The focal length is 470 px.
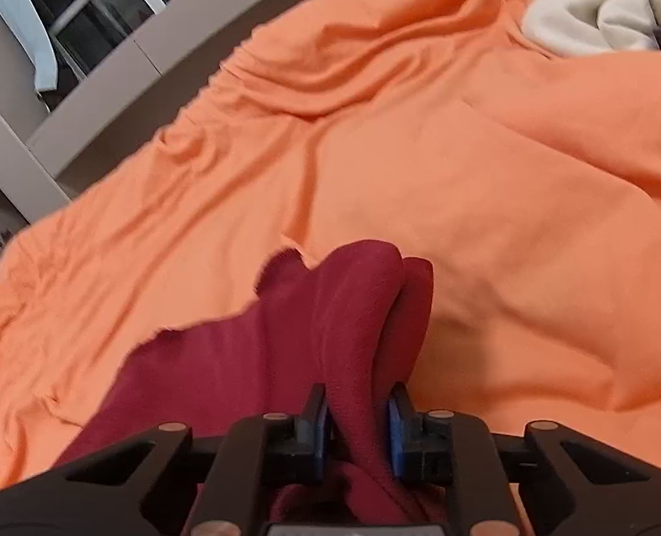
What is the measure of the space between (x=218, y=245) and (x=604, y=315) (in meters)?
0.410

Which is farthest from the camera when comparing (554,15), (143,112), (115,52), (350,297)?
(143,112)

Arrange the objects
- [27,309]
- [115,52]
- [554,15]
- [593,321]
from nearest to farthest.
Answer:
[593,321] < [554,15] < [27,309] < [115,52]

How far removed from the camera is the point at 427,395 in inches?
8.22

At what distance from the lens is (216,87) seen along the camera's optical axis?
2.629 feet

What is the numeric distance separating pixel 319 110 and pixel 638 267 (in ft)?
1.870

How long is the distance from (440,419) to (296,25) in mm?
732

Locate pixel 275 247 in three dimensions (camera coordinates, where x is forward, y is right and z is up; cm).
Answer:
(40.0, -4.7, 1.8)

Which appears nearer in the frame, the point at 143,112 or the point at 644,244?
the point at 644,244

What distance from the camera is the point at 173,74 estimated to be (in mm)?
1721

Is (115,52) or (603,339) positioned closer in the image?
(603,339)

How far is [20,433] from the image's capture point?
46.7cm

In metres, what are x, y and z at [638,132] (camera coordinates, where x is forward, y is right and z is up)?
(0.193, 0.151, 0.069)

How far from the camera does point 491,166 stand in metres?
0.239

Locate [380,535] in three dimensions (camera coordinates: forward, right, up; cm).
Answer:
(5.6, 0.6, -3.6)

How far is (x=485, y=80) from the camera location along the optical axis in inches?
13.93

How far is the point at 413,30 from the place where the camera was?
0.568m

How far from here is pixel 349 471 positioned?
0.108 m

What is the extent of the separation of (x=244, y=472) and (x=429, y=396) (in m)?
0.151

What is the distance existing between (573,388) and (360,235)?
0.172m

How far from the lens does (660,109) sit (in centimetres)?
18.8

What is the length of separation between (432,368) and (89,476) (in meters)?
0.175

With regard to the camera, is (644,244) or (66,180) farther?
(66,180)
